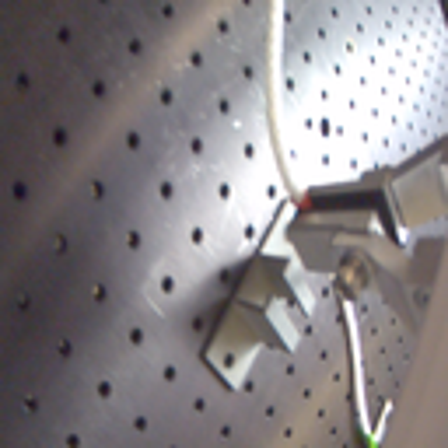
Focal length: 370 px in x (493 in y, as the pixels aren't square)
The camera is 16 centimetres above the table.
